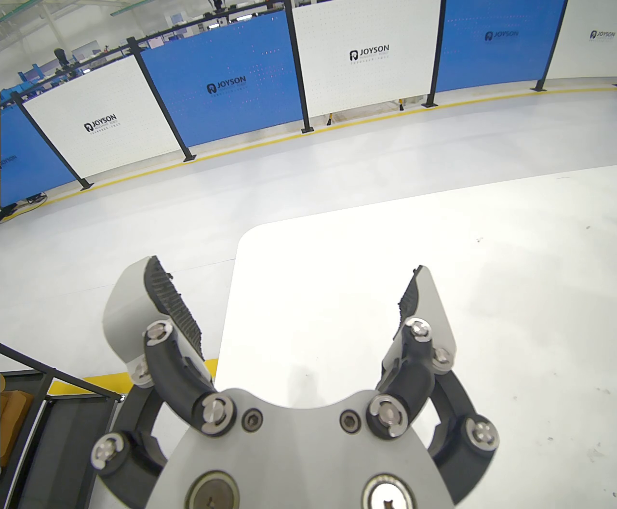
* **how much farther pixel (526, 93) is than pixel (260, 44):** 1.3 feet.
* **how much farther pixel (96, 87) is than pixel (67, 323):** 2.4 feet.
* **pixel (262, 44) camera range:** 6.7 feet.
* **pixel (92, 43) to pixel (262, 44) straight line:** 7.1 feet.
